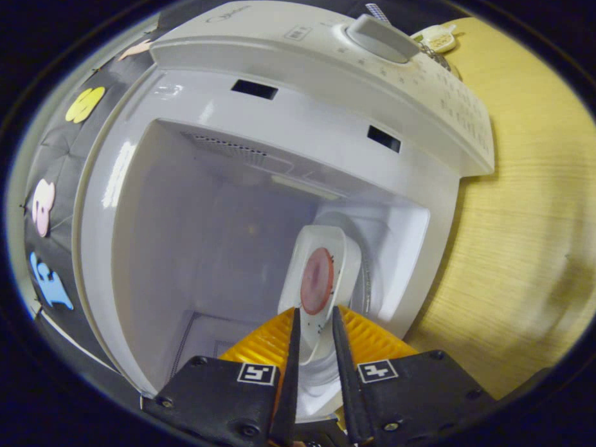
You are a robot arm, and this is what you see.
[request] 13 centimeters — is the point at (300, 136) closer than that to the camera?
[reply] yes
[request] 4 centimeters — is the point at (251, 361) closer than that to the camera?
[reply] no
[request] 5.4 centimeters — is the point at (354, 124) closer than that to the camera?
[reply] no
